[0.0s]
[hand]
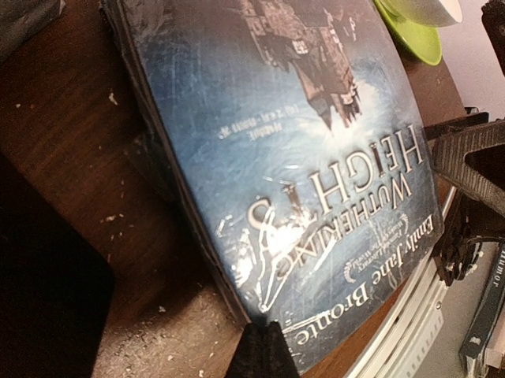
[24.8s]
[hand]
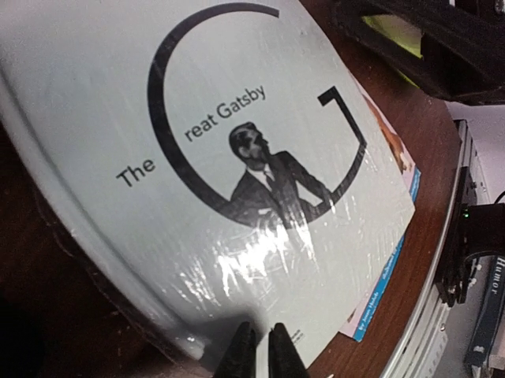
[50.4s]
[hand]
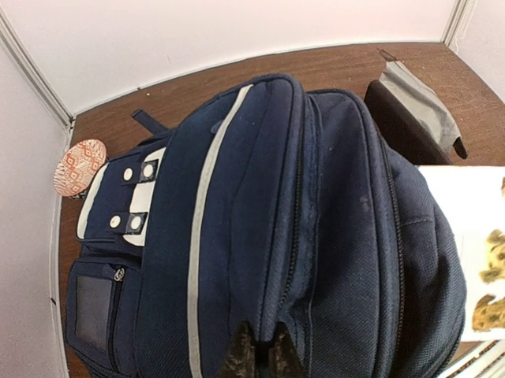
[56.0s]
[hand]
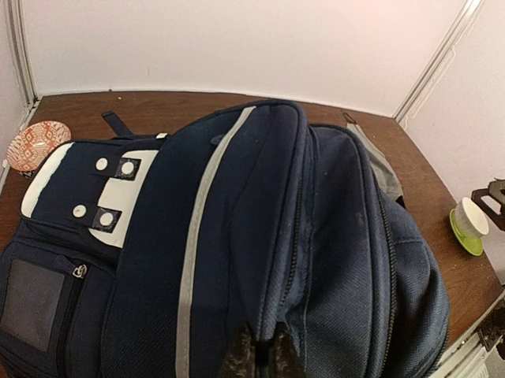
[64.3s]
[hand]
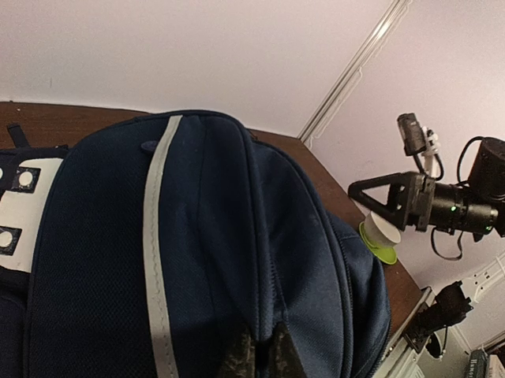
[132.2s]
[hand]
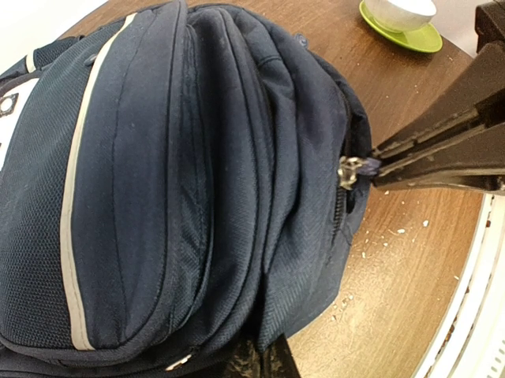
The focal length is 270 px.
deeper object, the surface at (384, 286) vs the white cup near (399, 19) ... white cup near (399, 19)
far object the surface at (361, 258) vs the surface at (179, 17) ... surface at (361, 258)
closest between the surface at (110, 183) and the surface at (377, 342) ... surface at (110, 183)
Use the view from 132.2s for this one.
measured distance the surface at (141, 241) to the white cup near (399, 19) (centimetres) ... 40.9
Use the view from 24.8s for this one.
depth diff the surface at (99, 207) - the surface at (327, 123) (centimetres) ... -5.3
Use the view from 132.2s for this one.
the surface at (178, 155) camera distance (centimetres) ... 9.4
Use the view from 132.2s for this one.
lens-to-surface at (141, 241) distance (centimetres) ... 8.2
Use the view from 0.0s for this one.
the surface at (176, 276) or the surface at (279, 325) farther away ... surface at (176, 276)
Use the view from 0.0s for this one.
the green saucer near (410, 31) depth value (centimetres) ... 23.2
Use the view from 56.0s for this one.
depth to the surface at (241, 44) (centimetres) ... 56.3
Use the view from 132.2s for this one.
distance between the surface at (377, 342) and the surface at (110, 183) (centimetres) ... 23.4
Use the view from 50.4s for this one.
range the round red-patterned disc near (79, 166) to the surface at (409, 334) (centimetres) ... 52.1
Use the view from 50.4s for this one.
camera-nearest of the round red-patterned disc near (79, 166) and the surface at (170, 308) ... surface at (170, 308)
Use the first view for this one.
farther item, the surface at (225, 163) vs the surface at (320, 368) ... surface at (320, 368)
